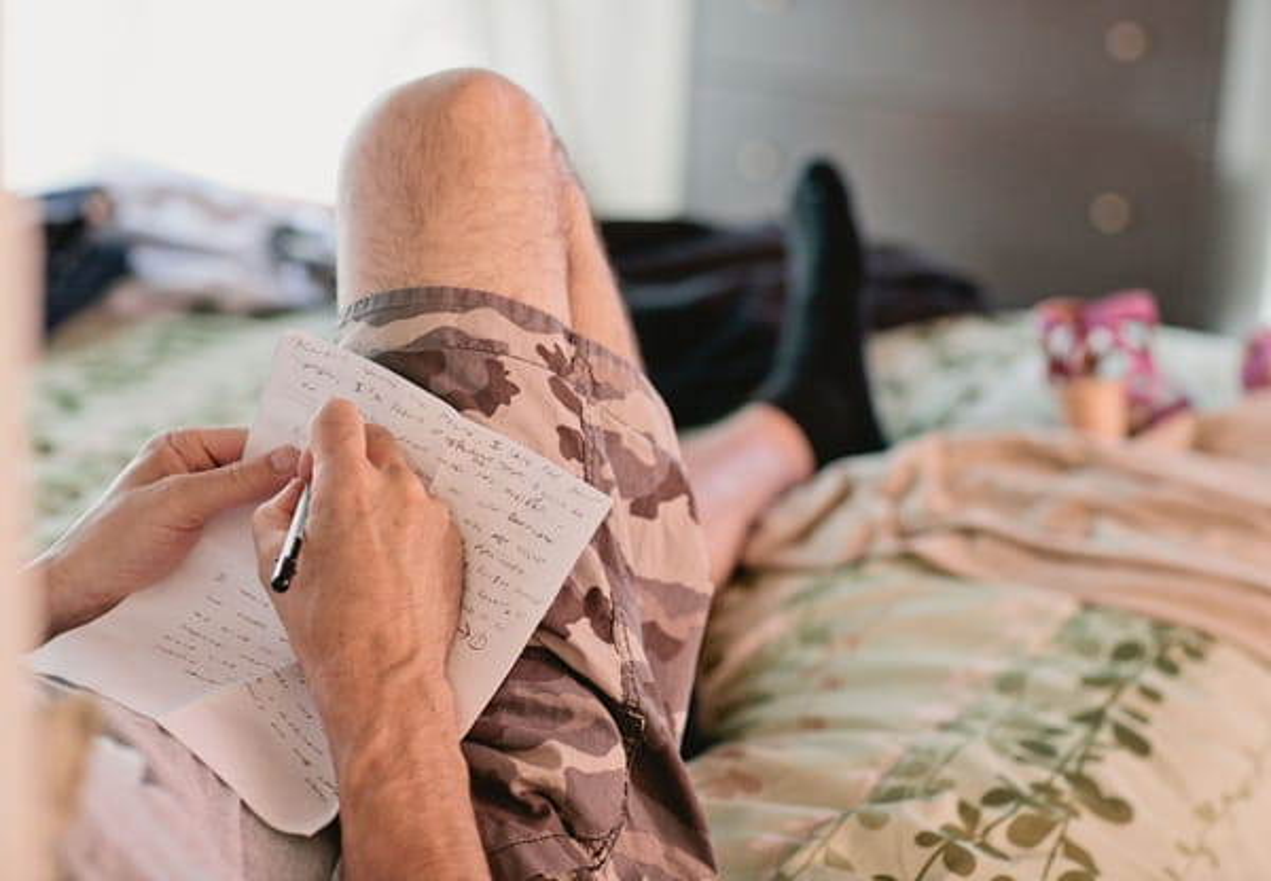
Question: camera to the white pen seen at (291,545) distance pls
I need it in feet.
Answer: 4.1 feet

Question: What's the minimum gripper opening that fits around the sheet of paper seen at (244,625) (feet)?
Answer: 0.8 feet

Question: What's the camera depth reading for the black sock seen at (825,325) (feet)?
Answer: 7.3 feet

